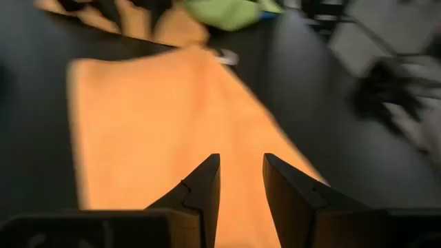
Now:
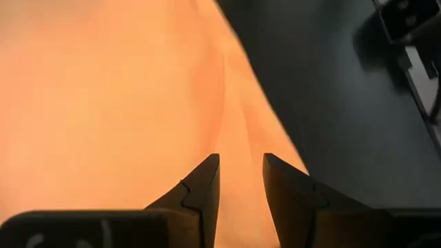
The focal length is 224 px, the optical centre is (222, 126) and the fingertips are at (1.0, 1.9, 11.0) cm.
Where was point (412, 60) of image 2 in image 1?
[393, 112]
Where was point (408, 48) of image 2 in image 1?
[386, 104]
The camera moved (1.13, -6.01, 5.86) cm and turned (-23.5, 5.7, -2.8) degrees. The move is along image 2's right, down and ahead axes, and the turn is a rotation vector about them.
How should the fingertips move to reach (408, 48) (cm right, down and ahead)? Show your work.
In image 1: (386, 104)
Lens distortion: small
With the camera's turn undone = (386, 104) rotated by (23.5, -5.7, 2.8) degrees = (375, 15)
Disparity in x = 375 - 408 = -33 px
Pixels from centre = 375 - 222 = 153 px
Depth = (focal length * move right - pixels from centre * move ahead) / disparity = (224 * 1.13 - 153 * 5.86) / (-33) = (253.12 - 896.58) / (-33) = -643.46 / (-33) = 19.5 cm
Right of the camera ≈ 16.5 cm
Down from the camera ≈ -6.9 cm
From the fingertips = (right, down, depth) - fingertips = (16.5, -6.9, 19.5) - (1.0, 1.9, 11.0) = (15.5, -8.8, 8.5) cm
Between the fingers? no
